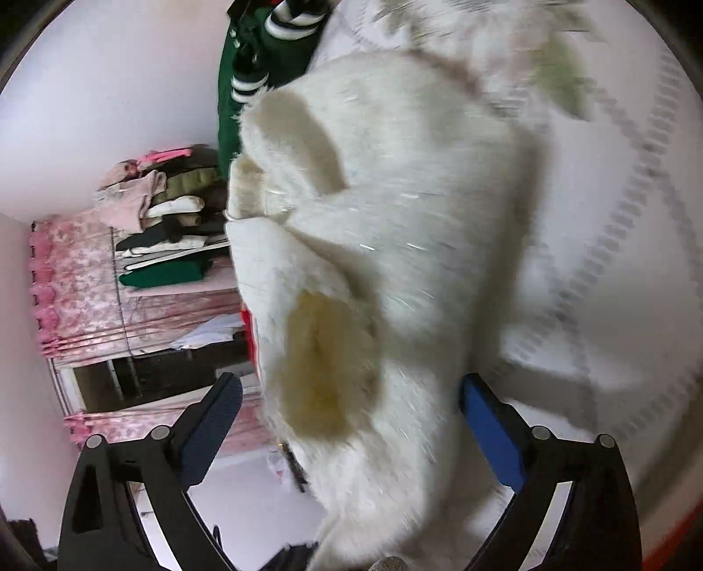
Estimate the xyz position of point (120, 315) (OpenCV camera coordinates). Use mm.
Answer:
(-1953, 148, 1727)

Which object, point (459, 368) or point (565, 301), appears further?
point (459, 368)

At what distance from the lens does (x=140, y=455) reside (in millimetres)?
45

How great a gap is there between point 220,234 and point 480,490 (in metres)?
1.82

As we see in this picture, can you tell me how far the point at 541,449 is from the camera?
0.05 m

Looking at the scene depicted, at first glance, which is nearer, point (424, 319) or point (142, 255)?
point (424, 319)

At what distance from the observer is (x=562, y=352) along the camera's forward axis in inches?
2.60

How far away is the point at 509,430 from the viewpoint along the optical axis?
0.06 m

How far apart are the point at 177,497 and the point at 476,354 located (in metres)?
0.11

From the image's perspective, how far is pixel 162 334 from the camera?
1.92m

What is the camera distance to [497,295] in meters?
0.09

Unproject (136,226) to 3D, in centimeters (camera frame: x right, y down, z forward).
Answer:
(-140.7, -48.1, 136.3)

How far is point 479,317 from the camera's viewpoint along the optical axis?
0.300 feet

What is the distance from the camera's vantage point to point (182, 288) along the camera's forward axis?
5.622ft

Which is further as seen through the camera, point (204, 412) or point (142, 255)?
point (142, 255)

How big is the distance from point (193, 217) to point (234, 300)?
2.492ft

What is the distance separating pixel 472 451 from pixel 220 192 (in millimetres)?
2248
